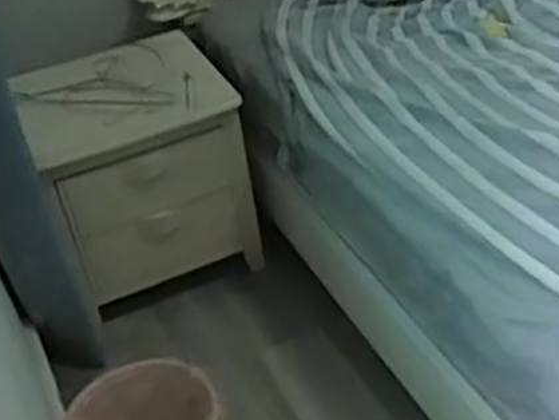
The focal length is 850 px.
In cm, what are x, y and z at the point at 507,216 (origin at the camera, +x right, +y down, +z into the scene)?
(33.4, 0.9, 123.6)

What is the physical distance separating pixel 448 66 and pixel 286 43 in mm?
319

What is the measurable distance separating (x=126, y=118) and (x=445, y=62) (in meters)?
0.614

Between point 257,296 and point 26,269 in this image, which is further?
point 257,296

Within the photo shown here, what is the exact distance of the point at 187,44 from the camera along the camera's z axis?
5.760ft

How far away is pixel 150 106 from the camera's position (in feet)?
5.387

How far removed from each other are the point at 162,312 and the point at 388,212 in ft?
2.226

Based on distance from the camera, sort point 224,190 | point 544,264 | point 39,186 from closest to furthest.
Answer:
point 544,264
point 39,186
point 224,190

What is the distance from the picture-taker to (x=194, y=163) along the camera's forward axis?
168.1 centimetres

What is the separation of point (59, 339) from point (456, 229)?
903 millimetres

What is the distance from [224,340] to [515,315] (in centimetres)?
89.3

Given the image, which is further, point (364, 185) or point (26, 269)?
point (26, 269)

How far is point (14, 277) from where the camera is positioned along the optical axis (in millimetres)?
1678

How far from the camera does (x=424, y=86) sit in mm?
1511

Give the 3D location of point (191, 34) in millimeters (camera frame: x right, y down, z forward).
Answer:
(-187, -375, 1825)

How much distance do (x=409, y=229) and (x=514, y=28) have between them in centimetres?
59.3

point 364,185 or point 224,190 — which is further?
point 224,190

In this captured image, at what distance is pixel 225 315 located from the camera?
1906 mm

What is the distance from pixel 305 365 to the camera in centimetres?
169.7

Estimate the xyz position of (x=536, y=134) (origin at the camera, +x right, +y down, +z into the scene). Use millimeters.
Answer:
(419, -123, 1367)

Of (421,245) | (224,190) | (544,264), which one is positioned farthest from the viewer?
(224,190)

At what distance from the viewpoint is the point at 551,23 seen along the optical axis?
168.8 centimetres

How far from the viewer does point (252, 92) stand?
1.694m
